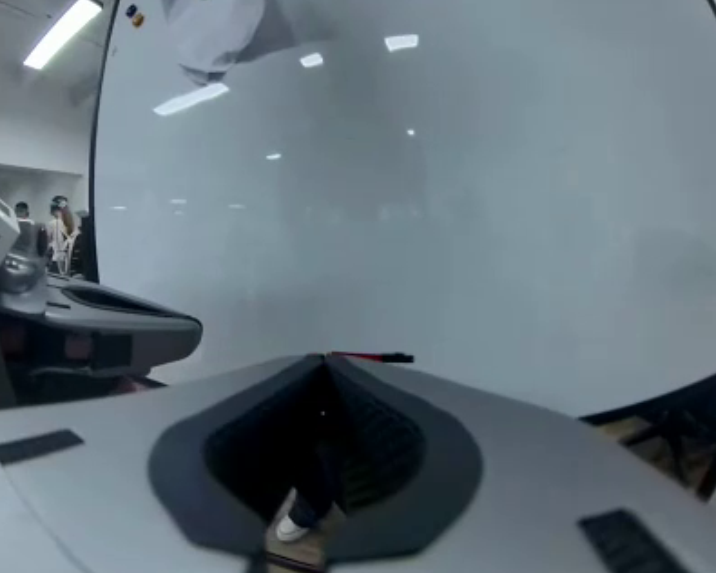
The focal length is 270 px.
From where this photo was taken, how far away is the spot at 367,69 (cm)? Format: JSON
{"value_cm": 25.1}
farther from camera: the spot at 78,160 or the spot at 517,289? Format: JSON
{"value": "spot at 78,160"}
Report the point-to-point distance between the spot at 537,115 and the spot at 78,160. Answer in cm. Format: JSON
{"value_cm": 491.7}
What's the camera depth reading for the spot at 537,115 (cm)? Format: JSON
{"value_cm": 23.2}
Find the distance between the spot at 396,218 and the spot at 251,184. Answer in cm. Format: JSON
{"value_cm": 18.5}
